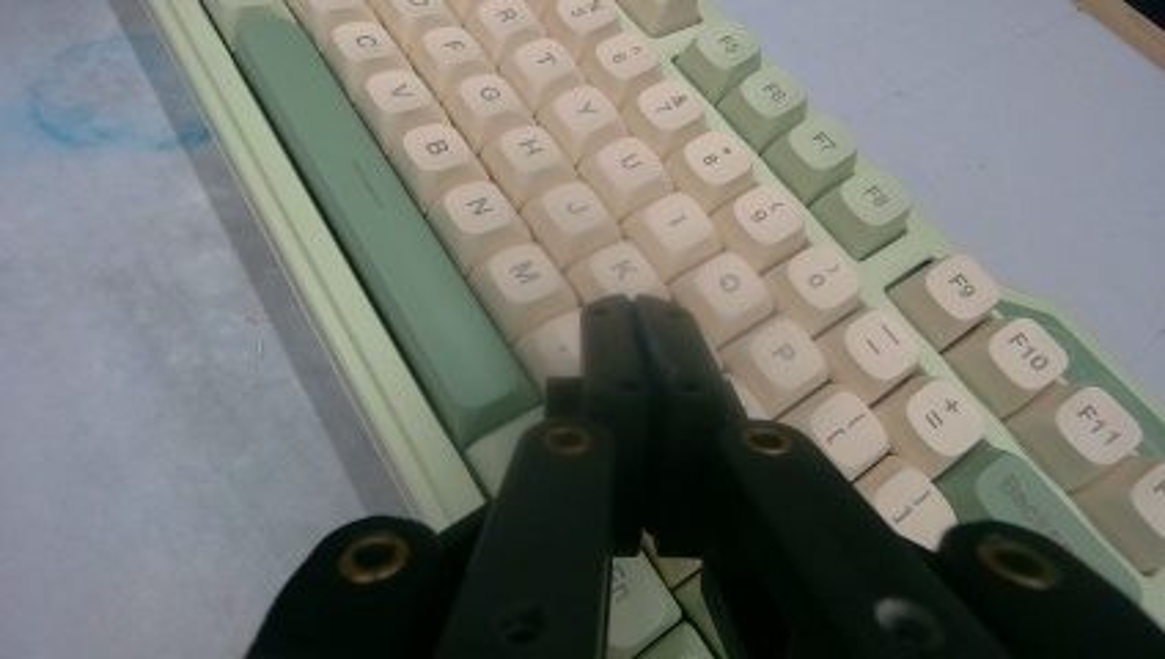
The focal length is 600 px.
one of the cream keys width, estimated: 16 mm
